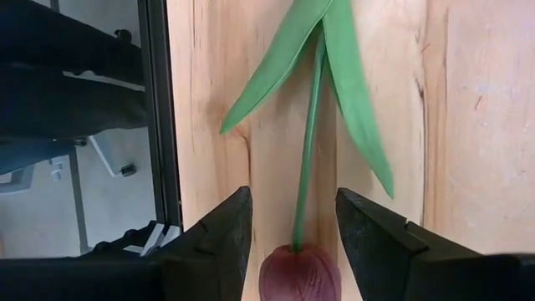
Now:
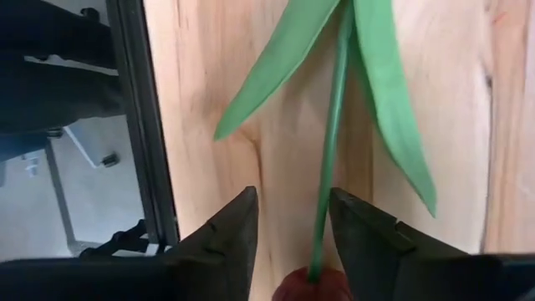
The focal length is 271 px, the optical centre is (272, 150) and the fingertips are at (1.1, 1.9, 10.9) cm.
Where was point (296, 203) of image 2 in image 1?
[277, 189]
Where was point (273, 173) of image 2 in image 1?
[260, 164]
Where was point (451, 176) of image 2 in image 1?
[399, 166]
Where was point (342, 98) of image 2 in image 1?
[317, 104]
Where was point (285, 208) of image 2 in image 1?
[268, 194]
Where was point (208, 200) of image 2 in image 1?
[207, 187]
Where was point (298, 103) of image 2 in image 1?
[279, 109]
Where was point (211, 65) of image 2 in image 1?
[215, 78]
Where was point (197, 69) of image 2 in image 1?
[205, 81]
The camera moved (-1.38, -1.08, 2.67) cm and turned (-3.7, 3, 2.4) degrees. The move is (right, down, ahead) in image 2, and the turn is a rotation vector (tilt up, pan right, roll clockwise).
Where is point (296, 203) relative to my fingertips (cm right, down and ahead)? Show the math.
In image 1: (277, 189)
Lens distortion: small
With the camera's turn undone = (277, 189) rotated by (3.7, -3, -2.4) degrees = (264, 171)
Parallax in x = 264 - 296 = -32 px
Pixels from centre = 264 - 272 = -8 px
Depth = (focal length · move right - pixels from centre · move ahead) / parallax = (271 · (-1.38) - (-8) · 2.67) / (-32) = (-373.98 - (-21.36)) / (-32) = -352.62 / (-32) = 11.0 cm
Right of the camera = (x - centre x) · depth / focal length = (296 - 272) · 11.0 / 271 = 1.0 cm
Down from the camera = (y - centre y) · depth / focal length = (203 - 150) · 11.0 / 271 = 2.2 cm
Offset = (right, down, depth) - fingertips = (1.0, 2.2, 11.0) - (1.1, 1.9, 10.9) = (-0.1, 0.3, 0.1) cm
Would closing now pinch that exact spot? yes
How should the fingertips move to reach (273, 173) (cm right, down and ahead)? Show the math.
In image 1: (260, 164)
Lens distortion: small
With the camera's turn undone = (260, 164) rotated by (3.7, -3, -2.4) degrees = (246, 147)
Parallax in x = 246 - 273 = -27 px
Pixels from centre = 246 - 272 = -26 px
Depth = (focal length · move right - pixels from centre · move ahead) / parallax = (271 · (-1.38) - (-26) · 2.67) / (-27) = (-373.98 - (-69.42)) / (-27) = -304.56 / (-27) = 11.3 cm
Right of the camera = (x - centre x) · depth / focal length = (273 - 272) · 11.3 / 271 = 0.0 cm
Down from the camera = (y - centre y) · depth / focal length = (173 - 150) · 11.3 / 271 = 1.0 cm
Offset = (right, down, depth) - fingertips = (0.0, 1.0, 11.3) - (1.1, 1.9, 10.9) = (-1.1, -0.9, 0.4) cm
Would closing now pinch that exact spot? maybe
